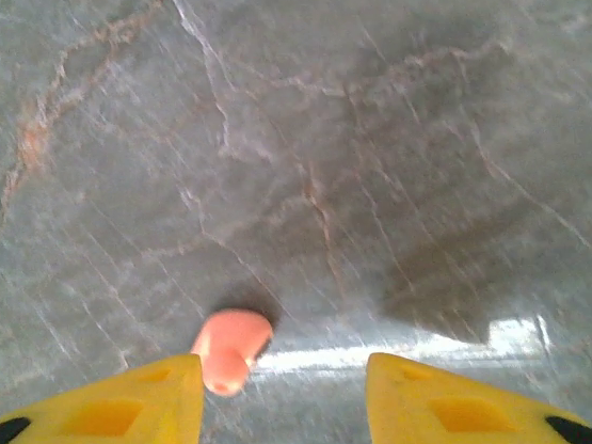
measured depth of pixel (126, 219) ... 12 cm
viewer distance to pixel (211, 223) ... 11 cm
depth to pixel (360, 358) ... 11 cm
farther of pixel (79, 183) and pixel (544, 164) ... Pixel (79, 183)
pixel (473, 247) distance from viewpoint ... 10 cm
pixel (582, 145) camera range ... 8 cm
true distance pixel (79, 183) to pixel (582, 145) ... 13 cm
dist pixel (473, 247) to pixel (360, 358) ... 4 cm
